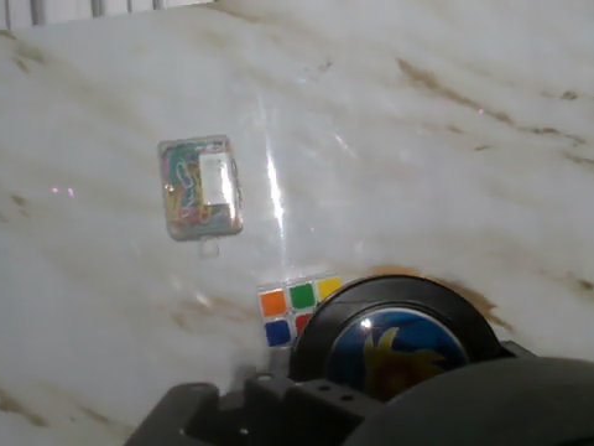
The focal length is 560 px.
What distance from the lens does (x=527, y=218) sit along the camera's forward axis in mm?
414

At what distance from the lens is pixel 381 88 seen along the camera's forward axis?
41.2cm

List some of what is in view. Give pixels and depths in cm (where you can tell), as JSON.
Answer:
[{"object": "cube", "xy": [293, 310], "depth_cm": 35.9}, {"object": "disc", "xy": [397, 342]}, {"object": "box", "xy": [199, 186], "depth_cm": 39.7}]

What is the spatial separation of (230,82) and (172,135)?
0.057m

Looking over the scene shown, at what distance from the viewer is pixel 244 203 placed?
0.405 meters

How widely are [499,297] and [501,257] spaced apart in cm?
3.0

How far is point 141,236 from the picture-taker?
401 mm

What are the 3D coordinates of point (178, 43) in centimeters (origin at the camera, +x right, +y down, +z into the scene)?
(-8.6, -13.0, 40.7)

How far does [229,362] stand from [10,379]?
0.501ft

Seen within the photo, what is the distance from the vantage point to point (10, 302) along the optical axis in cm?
39.4

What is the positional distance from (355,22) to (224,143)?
0.131 meters

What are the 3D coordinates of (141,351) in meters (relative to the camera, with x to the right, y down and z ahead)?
(-0.110, 0.091, 0.397)

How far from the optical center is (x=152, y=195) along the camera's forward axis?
40.2 centimetres

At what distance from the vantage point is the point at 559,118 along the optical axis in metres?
0.416

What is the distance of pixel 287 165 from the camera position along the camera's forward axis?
407 millimetres
